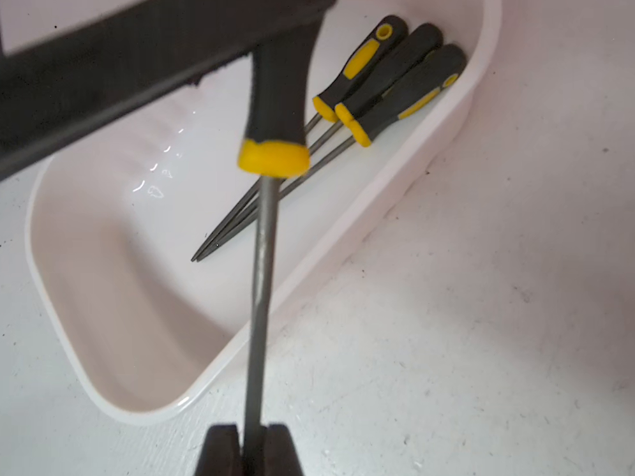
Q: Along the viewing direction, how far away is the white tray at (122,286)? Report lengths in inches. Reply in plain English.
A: It's roughly 10.6 inches from the lens.
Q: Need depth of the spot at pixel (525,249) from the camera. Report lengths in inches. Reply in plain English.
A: Depth: 8.3 inches.
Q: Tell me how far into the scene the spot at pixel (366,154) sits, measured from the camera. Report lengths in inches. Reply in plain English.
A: Its depth is about 9.3 inches.
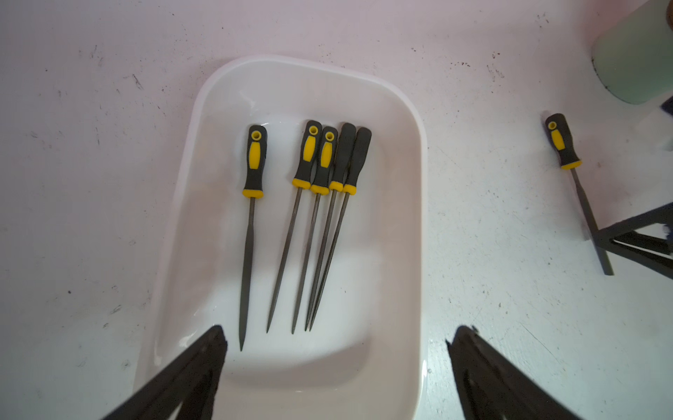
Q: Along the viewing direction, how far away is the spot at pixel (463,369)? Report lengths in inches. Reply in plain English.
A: It's roughly 3.3 inches from the lens.
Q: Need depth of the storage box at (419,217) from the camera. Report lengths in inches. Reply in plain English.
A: Depth: 6.9 inches.
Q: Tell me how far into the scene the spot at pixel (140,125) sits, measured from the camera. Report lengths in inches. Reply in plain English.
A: Its depth is about 8.3 inches.
